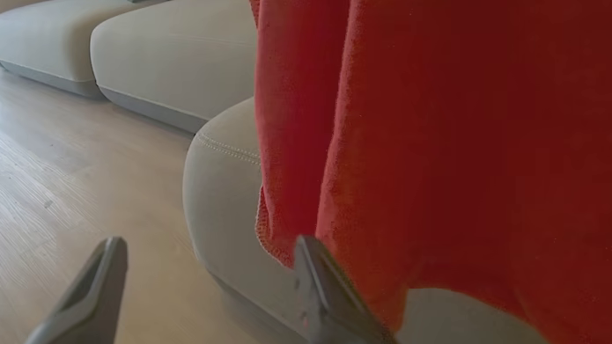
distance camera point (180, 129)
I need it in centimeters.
approximately 147.6 centimeters
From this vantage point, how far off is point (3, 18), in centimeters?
approximately 205.3 centimeters
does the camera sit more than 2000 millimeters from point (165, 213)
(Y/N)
N
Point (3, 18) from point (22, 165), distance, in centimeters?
approximately 129.3 centimeters
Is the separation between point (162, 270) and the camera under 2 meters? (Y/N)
Y
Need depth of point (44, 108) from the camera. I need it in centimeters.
approximately 175.6 centimeters
